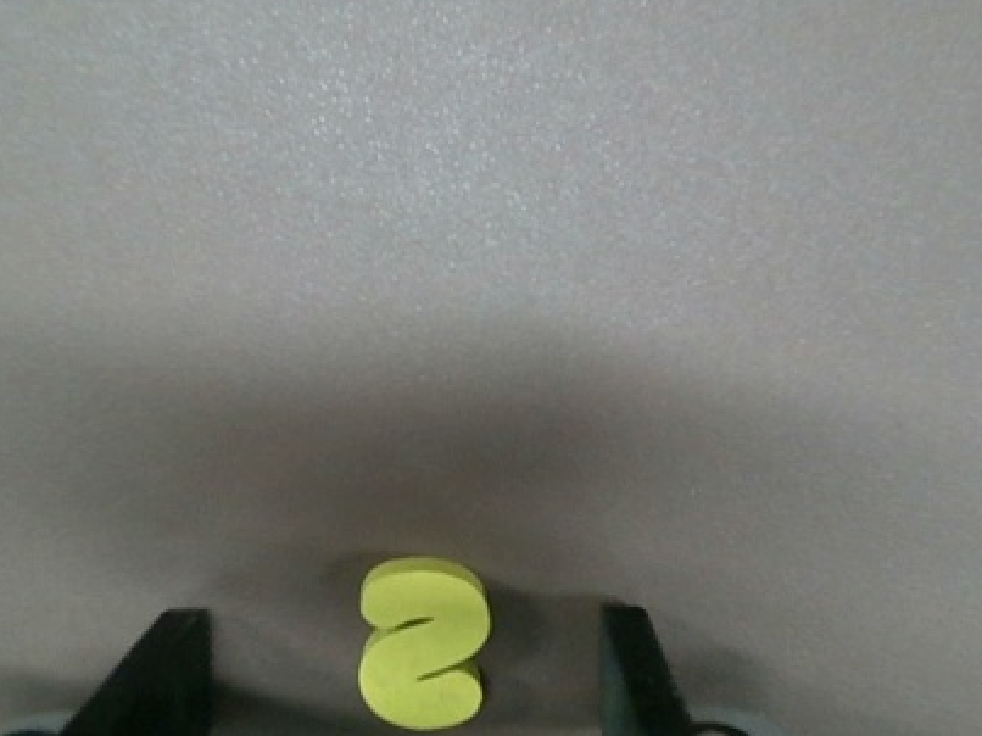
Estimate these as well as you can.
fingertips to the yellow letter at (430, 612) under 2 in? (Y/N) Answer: Y
